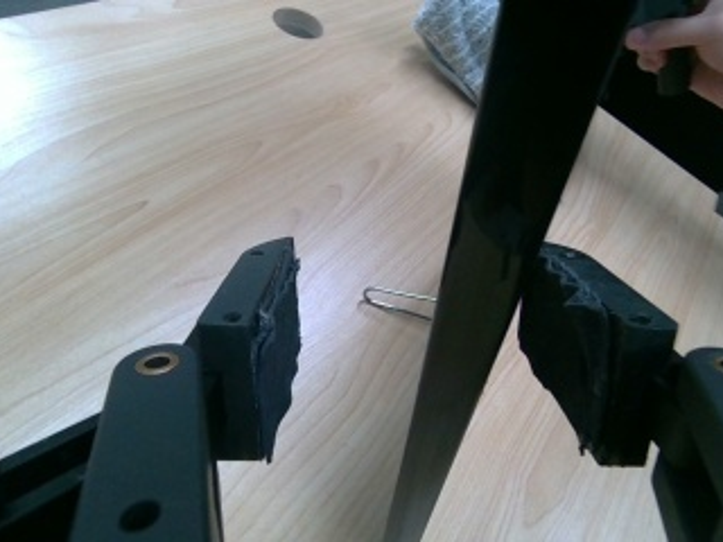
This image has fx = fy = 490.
How far does point (692, 145) lie from the point of view of this shot? (Unit: cm) A rough figure will do. Format: JSON
Answer:
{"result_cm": 58}
which one is more distant point (10, 330) or point (706, 287)
Format: JSON
Answer:
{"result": "point (706, 287)"}
What's the distance to point (563, 333) from the camera position? (Unit: cm) A rough figure will do. Format: JSON
Answer:
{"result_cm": 9}
Please report the distance between the lens and point (62, 283). (Unit: cm) A rough figure will do. Format: JSON
Answer:
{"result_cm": 25}
Could you estimate how far point (30, 245) is from the camera? (Unit: cm) A rough figure will do. Format: JSON
Answer:
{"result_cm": 26}
i need the depth for point (608, 254)
(Unit: cm) A rough figure will do. Format: JSON
Answer:
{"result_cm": 42}
How much distance lies between point (563, 333) and point (30, 245), point to point? (Unit: cm) A rough figure will do. Format: JSON
Answer:
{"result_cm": 27}
